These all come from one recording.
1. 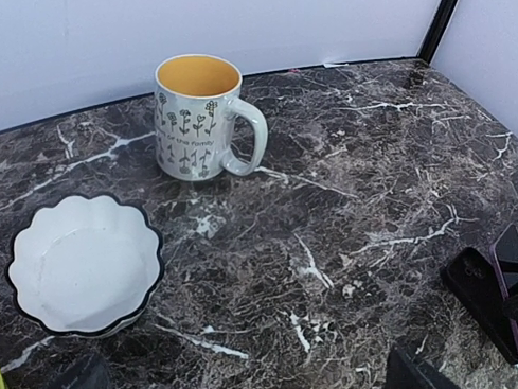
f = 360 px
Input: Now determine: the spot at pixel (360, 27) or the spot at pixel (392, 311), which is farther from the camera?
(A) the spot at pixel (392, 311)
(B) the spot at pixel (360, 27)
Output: (B) the spot at pixel (360, 27)
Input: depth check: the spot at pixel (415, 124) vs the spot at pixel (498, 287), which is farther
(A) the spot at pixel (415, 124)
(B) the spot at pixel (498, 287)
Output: (A) the spot at pixel (415, 124)
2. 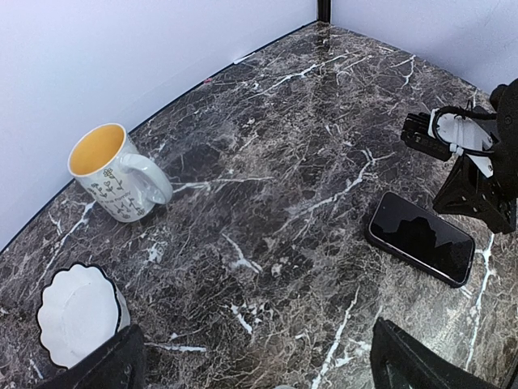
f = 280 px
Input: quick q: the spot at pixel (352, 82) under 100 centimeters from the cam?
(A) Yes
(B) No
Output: (A) Yes
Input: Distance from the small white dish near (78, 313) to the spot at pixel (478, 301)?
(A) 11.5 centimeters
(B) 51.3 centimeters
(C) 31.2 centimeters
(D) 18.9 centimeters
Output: (B) 51.3 centimeters
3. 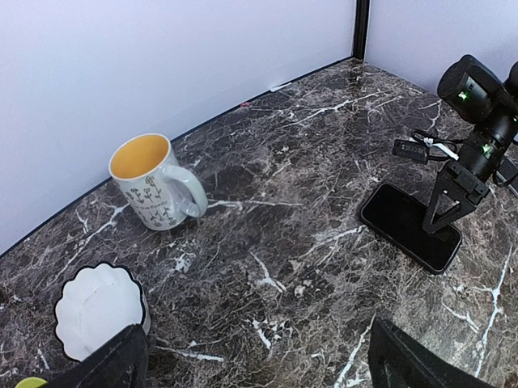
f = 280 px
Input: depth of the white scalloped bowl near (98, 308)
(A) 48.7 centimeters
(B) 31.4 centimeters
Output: (B) 31.4 centimeters
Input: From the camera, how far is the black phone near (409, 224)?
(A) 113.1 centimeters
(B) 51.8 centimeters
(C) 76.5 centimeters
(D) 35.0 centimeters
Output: (D) 35.0 centimeters
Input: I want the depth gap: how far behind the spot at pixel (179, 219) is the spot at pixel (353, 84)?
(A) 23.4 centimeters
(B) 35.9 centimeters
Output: (A) 23.4 centimeters
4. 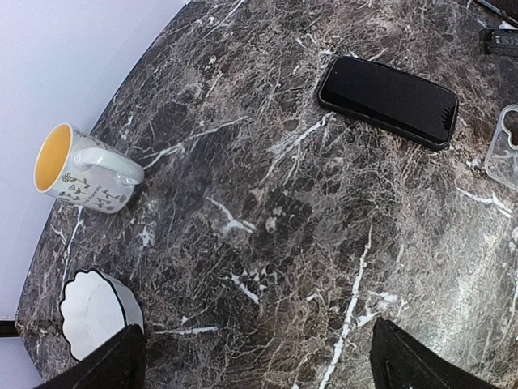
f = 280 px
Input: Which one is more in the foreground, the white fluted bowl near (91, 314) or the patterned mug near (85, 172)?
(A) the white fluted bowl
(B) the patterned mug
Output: (B) the patterned mug
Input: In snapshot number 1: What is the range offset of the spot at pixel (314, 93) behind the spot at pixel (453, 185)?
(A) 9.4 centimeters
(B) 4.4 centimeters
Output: (A) 9.4 centimeters
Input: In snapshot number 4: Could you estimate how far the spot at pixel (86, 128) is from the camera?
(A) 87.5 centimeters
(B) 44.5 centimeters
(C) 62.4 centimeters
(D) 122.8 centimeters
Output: (B) 44.5 centimeters
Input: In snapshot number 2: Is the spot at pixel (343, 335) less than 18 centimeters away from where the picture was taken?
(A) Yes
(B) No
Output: (B) No
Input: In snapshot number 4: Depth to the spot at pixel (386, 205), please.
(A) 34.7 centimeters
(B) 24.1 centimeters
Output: (B) 24.1 centimeters
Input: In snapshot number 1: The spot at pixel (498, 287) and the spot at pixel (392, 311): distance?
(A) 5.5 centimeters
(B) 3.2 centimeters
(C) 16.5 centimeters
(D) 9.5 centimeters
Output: (C) 16.5 centimeters
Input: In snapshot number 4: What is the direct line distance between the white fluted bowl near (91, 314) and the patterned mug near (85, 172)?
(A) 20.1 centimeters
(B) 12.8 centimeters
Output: (A) 20.1 centimeters
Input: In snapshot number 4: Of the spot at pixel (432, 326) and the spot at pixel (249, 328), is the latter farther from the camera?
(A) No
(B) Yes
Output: (B) Yes
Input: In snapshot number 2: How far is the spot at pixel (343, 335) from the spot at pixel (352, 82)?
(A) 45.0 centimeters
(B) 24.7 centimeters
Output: (A) 45.0 centimeters
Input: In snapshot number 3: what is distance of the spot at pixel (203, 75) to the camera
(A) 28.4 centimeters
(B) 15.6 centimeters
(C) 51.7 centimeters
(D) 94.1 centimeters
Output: (C) 51.7 centimeters
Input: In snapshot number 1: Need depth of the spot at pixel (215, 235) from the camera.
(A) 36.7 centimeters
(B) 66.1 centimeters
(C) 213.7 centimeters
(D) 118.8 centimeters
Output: (A) 36.7 centimeters
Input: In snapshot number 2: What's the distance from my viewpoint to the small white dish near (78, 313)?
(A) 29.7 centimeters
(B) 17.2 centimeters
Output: (A) 29.7 centimeters
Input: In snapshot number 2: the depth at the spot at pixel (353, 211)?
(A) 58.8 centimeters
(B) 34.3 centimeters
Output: (B) 34.3 centimeters
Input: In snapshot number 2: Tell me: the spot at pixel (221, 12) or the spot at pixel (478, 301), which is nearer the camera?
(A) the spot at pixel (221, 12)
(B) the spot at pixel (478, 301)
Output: (B) the spot at pixel (478, 301)
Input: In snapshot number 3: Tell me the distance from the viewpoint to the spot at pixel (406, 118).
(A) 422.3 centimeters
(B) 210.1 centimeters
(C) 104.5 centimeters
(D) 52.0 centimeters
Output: (D) 52.0 centimeters
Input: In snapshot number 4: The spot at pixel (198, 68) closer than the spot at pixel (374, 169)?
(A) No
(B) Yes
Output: (A) No
